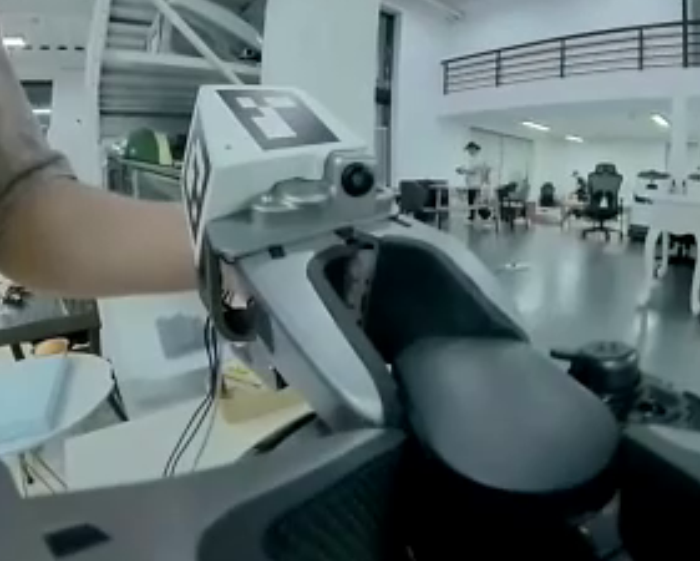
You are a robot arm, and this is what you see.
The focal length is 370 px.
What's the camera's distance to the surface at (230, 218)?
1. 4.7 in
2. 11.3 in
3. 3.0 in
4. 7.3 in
4.
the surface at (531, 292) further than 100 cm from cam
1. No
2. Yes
2.
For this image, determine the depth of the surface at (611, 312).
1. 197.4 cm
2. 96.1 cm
1.
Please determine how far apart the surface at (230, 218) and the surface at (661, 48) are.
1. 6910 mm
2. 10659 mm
1.
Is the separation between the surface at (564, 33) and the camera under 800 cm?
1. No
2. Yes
2.
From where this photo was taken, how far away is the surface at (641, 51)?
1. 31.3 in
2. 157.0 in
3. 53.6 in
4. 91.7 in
2.
